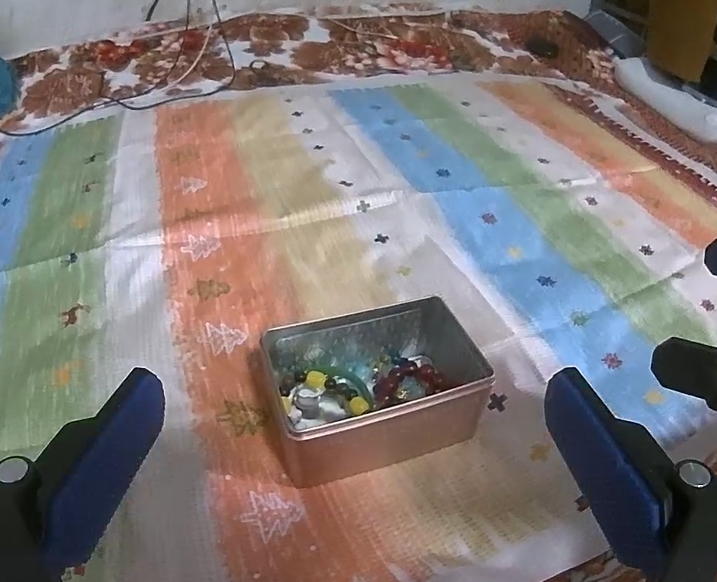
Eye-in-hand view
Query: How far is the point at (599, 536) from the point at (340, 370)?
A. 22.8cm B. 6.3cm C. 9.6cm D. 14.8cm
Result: A. 22.8cm
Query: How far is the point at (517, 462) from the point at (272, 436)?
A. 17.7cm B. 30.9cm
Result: A. 17.7cm
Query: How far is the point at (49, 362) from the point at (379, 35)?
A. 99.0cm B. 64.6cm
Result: A. 99.0cm
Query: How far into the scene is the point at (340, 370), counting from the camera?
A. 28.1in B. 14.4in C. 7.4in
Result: B. 14.4in
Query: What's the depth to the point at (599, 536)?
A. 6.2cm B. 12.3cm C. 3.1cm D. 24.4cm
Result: D. 24.4cm
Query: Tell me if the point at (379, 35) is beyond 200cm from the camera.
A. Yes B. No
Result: B. No
